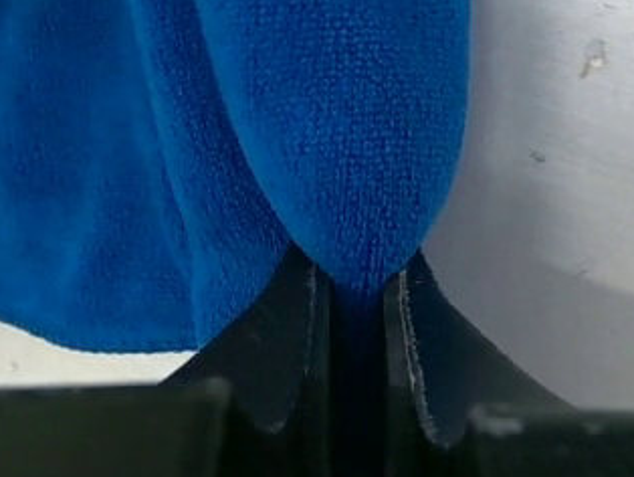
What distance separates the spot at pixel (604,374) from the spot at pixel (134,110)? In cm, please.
approx 10.6 cm
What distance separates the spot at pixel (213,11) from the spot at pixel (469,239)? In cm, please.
approx 6.4 cm
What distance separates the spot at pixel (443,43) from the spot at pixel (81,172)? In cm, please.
approx 9.1 cm
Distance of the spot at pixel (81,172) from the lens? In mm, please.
Estimated at 177 mm.
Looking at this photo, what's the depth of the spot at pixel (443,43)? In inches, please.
I'd estimate 4.9 in.
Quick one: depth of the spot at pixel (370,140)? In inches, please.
Looks like 4.7 in.
